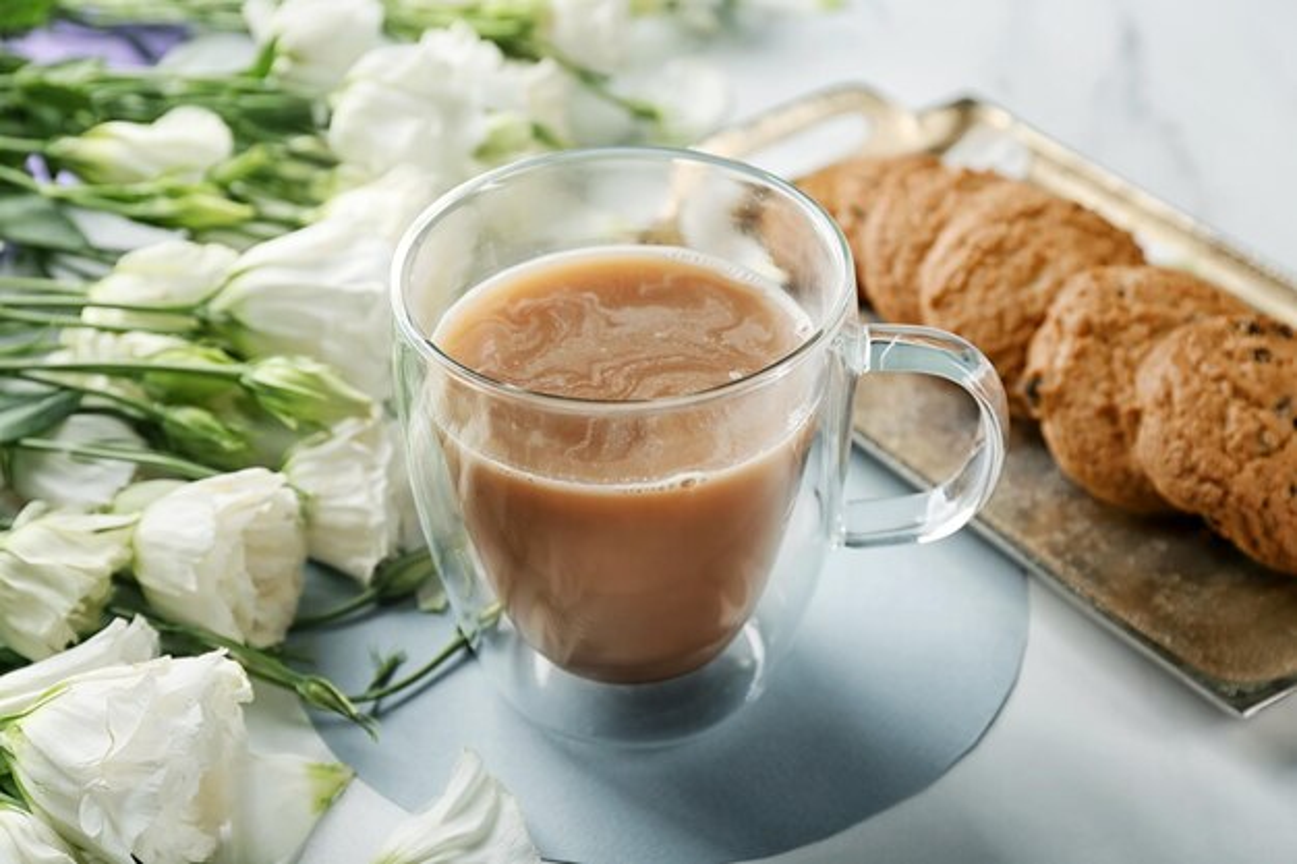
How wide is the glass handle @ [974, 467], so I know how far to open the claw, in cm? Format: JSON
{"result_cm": 3.2}
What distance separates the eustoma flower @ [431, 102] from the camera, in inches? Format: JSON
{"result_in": 22.9}
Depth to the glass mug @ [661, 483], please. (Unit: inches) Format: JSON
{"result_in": 17.9}
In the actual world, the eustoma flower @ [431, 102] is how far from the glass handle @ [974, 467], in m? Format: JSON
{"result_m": 0.172}
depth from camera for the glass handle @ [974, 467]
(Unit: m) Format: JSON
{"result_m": 0.490}
